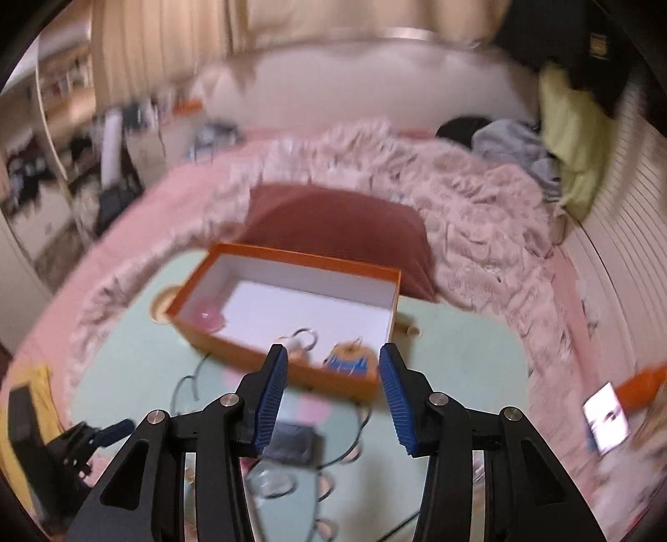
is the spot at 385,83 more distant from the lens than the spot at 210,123 No.
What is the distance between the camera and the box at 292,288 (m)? Its depth is about 0.338m.
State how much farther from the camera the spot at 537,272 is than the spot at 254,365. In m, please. 0.165m farther.
